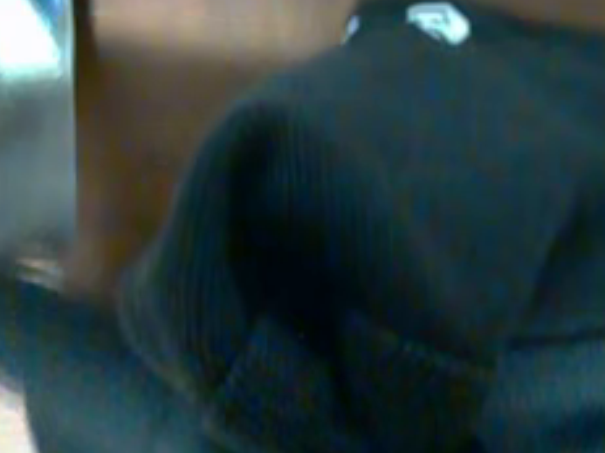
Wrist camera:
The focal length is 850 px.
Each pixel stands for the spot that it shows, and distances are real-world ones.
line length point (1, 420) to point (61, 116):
4 inches.
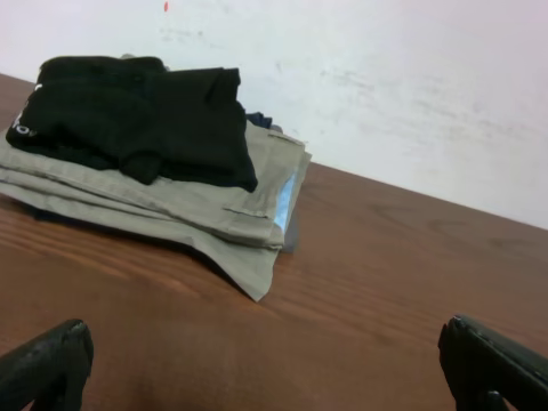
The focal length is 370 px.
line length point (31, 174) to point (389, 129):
19 inches.
